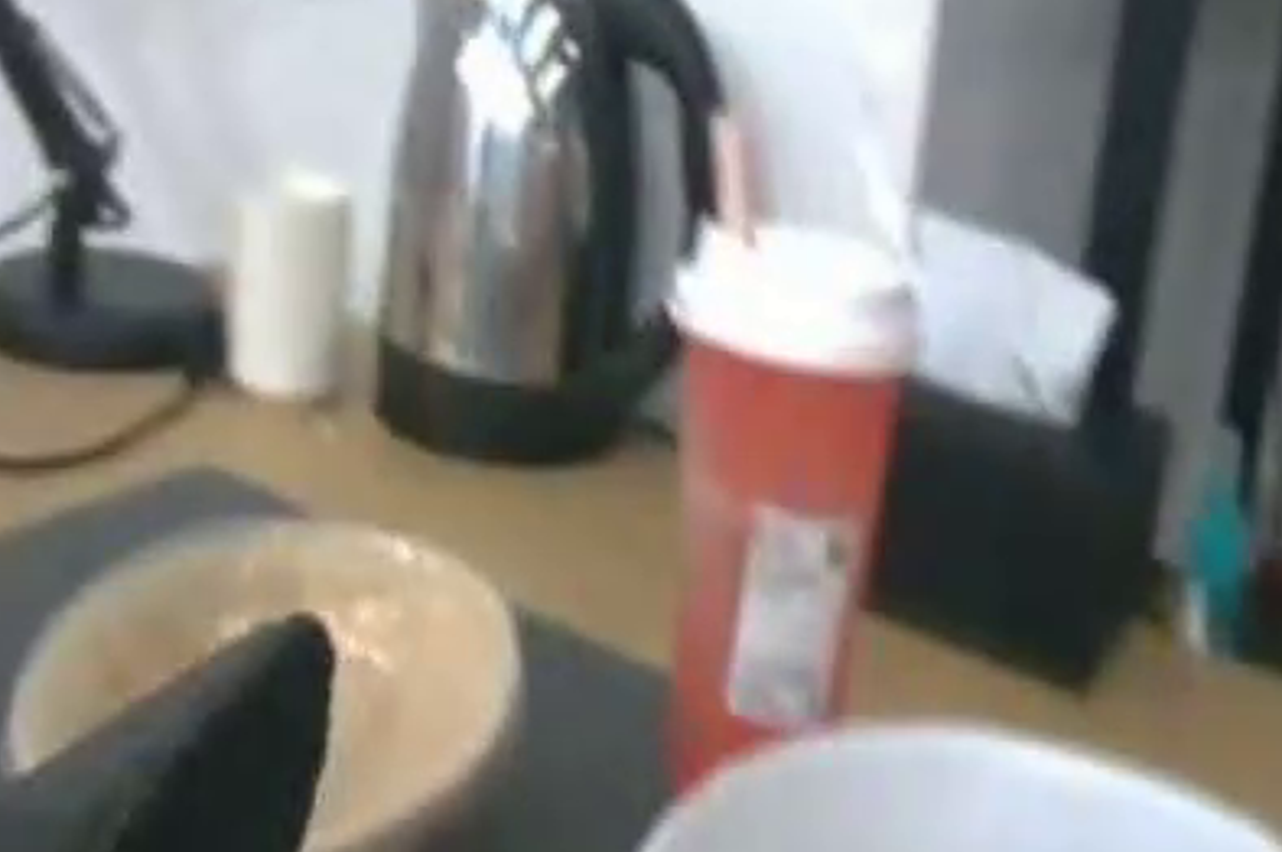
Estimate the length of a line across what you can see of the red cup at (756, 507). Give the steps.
True span ≈ 7.0 cm
Endpoints: (681, 506), (880, 509)
Apparent span = √((880 - 681)² + (509 - 506)²) = 199 px
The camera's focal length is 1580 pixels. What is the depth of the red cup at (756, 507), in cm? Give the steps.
Depth = focal length · true span / apparent span = 1580 · 7.0 / 199 = 55.6 cm
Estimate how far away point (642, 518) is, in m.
0.93
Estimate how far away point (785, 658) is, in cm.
56.1
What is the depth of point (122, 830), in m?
0.09
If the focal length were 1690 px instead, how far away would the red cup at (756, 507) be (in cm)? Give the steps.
Depth = focal length · true span / apparent span = 1690 · 7.0 / 199 = 59.4 cm
